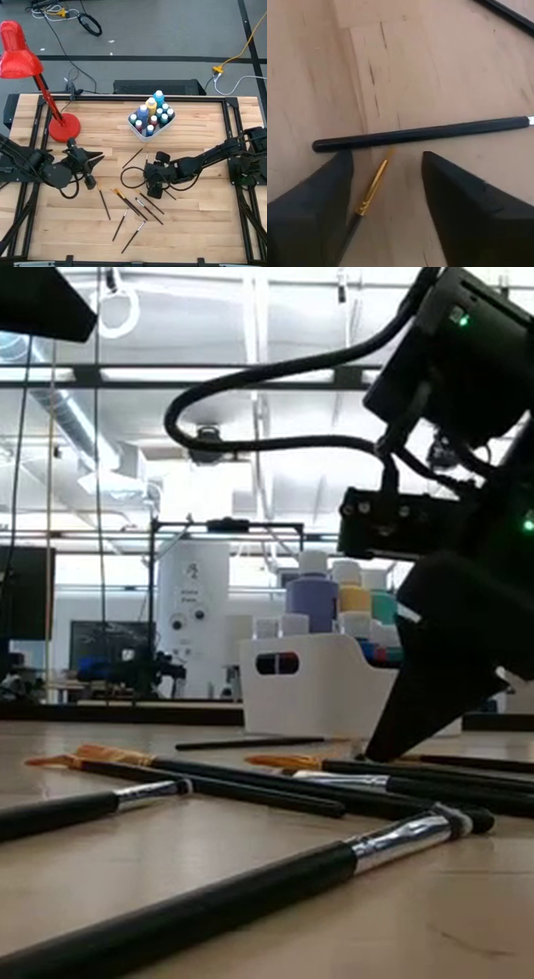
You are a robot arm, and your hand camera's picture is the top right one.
1. what depth is the thin gold-ferruled brush at x=372, y=188 at
Roughly is fine.
4 inches
